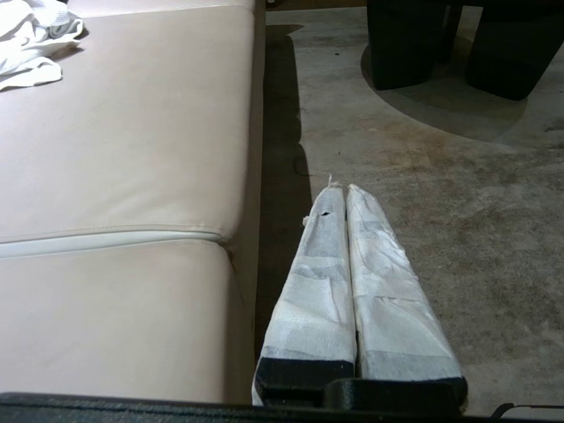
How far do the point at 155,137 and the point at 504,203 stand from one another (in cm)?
89.6

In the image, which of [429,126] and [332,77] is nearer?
[429,126]

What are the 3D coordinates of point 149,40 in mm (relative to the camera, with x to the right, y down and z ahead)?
(-270, -350, 798)

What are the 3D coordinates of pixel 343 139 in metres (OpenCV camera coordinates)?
(0.203, -0.234, 1.232)

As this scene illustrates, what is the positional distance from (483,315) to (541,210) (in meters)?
0.391

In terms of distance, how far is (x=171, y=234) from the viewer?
0.434m

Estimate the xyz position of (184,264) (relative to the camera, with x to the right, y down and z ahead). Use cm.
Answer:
(-10.1, 5.6, 40.3)

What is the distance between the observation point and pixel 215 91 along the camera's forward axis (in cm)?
64.0

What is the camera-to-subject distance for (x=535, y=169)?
1067 millimetres

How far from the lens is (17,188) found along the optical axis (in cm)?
50.5

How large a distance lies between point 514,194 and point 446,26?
824 millimetres

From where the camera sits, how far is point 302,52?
1.697 meters

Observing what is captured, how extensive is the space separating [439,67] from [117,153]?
1.414m

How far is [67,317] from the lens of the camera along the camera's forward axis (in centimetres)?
37.0

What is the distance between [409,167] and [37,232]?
94.8 cm

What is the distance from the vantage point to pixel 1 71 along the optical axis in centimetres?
69.3

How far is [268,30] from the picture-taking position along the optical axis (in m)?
1.880

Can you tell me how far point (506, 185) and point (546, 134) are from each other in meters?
0.322

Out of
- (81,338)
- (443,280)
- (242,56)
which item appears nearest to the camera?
(81,338)

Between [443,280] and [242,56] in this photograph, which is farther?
[443,280]

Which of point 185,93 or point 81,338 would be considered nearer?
point 81,338

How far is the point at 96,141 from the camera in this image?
557 mm

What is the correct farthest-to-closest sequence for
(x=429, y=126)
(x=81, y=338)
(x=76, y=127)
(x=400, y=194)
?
(x=429, y=126) → (x=400, y=194) → (x=76, y=127) → (x=81, y=338)
